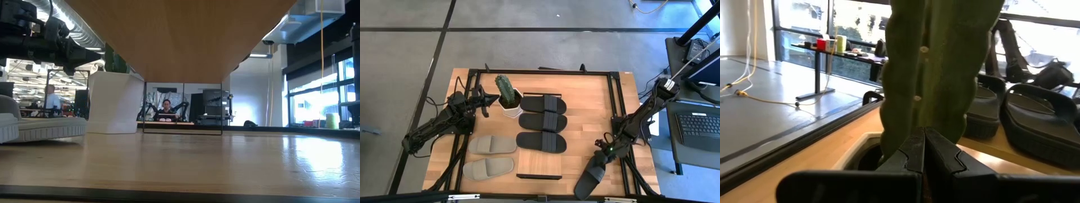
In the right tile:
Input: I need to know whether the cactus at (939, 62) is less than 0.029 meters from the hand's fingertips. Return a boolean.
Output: False
